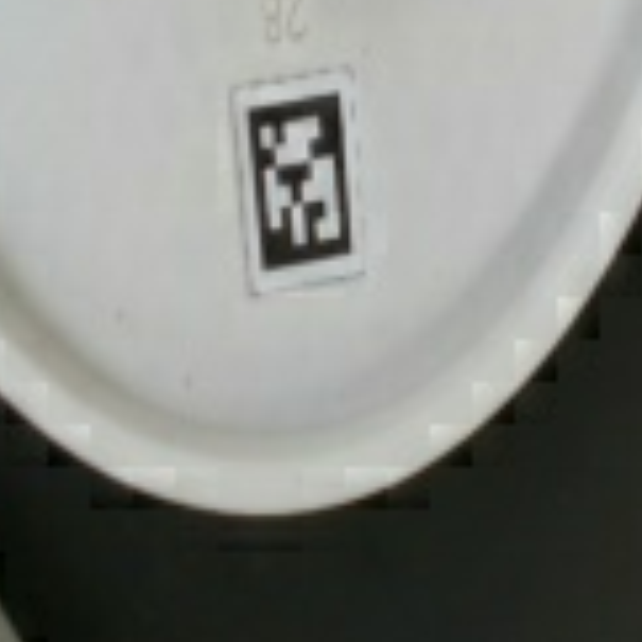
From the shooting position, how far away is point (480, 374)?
0.577 ft

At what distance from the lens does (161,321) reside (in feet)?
0.62

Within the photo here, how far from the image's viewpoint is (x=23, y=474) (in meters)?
0.20

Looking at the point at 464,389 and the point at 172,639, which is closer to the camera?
the point at 464,389

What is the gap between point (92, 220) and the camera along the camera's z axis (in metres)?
0.19

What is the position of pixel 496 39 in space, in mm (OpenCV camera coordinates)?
(37, -33, 175)

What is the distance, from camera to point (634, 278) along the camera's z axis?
18.4 cm

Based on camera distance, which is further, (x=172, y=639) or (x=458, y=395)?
(x=172, y=639)

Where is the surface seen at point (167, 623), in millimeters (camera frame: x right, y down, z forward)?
(-36, 41, 204)

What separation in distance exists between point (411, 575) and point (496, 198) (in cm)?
5.5

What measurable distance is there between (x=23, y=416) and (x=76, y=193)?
3.4cm

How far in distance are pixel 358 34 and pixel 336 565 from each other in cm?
6.9

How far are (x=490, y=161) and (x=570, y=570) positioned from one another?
60 millimetres

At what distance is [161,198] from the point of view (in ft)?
0.61

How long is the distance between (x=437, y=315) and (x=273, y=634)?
0.06 meters

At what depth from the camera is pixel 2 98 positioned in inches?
7.28

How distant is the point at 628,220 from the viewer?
0.576 feet

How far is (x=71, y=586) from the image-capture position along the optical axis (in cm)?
20.5

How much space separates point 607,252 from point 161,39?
98 millimetres

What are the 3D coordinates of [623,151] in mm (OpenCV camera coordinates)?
(64, -21, 174)
